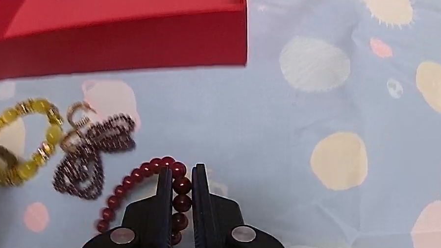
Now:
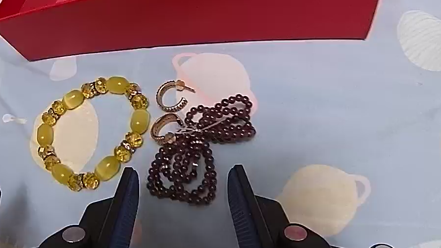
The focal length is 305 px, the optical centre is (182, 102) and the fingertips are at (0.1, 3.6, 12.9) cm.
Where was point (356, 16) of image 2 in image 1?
[235, 46]
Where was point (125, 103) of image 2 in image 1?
[45, 120]
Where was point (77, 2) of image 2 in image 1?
[19, 37]
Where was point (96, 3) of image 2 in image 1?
[33, 38]
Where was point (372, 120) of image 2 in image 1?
[238, 136]
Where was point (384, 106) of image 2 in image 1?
[253, 124]
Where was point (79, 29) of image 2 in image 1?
[19, 58]
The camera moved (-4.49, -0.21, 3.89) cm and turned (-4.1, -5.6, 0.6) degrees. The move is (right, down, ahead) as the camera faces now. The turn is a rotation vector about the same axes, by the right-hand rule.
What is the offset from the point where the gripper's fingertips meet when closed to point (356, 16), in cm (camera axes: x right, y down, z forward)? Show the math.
Match in image 1: (235, 46)
Lens distortion: too large to triangulate
Depth by eye ≈ 13.5 cm
Right of the camera ≈ 9.0 cm
Down from the camera ≈ -4.5 cm
Offset = (right, down, depth) − fingertips = (9.0, -4.5, 13.5) − (0.1, 3.6, 12.9) = (8.9, -8.1, 0.6) cm
If I closed now, would that point be between the fingertips? no
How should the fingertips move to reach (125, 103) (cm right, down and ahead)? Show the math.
Match in image 1: (45, 120)
Lens distortion: too large to triangulate
Depth by eye ≈ 17.2 cm
Right of the camera = (x − centre x) × depth / focal length = (125 − 182) × 17.2 / 305 = -3.2 cm
Down from the camera = (y − centre y) × depth / focal length = (103 − 102) × 17.2 / 305 = 0.1 cm
Offset = (right, down, depth) − fingertips = (-3.2, 0.1, 17.2) − (0.1, 3.6, 12.9) = (-3.3, -3.5, 4.3) cm
If I closed now, would that point be between the fingertips? no
